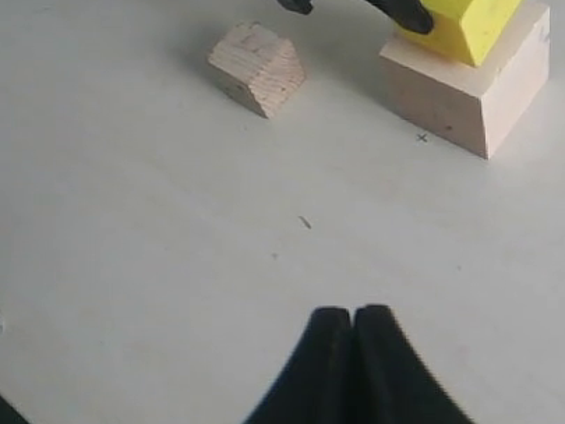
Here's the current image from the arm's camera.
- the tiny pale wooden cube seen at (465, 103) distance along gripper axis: 0.32 m.
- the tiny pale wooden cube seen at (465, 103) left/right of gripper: Right.
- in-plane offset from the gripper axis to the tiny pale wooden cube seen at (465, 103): Right: 0.08 m, then down: 0.04 m.
